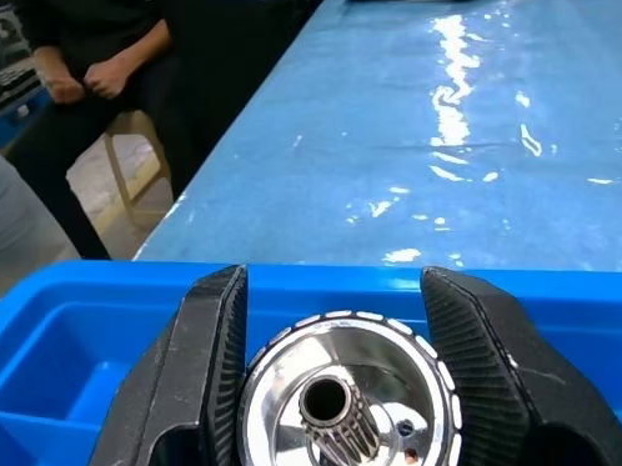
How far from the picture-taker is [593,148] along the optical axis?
31.1cm

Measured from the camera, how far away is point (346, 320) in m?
0.086

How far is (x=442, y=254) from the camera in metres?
0.255

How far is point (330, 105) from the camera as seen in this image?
421 millimetres

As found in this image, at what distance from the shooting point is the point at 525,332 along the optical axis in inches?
2.91

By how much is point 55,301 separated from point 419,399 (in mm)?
155

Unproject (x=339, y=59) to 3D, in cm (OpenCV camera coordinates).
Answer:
(2.8, -17.8, 50.7)

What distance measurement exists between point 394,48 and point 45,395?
1.493 ft

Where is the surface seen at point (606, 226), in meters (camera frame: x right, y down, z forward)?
(0.148, -0.003, 0.254)

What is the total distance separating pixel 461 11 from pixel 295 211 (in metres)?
0.398

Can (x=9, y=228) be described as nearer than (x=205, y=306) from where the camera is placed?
No

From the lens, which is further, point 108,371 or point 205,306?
point 108,371

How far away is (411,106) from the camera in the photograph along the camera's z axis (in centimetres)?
39.4

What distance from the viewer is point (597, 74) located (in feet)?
1.290

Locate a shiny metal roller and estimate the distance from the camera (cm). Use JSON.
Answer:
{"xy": [346, 426], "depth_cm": 7.1}

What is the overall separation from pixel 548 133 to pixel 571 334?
0.223 meters

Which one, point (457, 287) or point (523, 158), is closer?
point (457, 287)

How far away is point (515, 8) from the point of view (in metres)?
0.548
